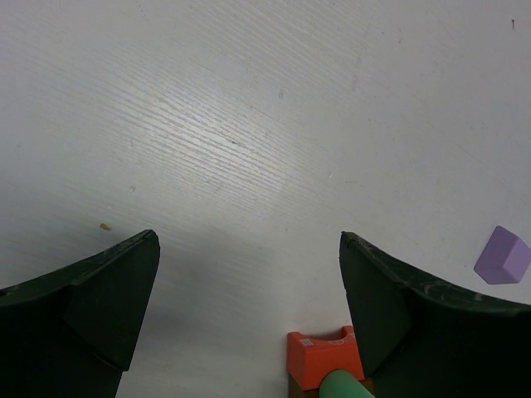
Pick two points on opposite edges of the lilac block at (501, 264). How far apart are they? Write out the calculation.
Actual size ≈ 5.2 cm
Edges: (491, 284), (517, 236)
Size in the image = √((517 − 491)² + (284 − 236)²) = 55 px
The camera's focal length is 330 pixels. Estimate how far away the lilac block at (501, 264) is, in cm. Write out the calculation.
Depth = focal length × actual size ÷ size in the image = 330 × 5.2 ÷ 55 = 31.2 cm
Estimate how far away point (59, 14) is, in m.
0.19
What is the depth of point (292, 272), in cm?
25.0
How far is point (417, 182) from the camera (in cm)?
28.6
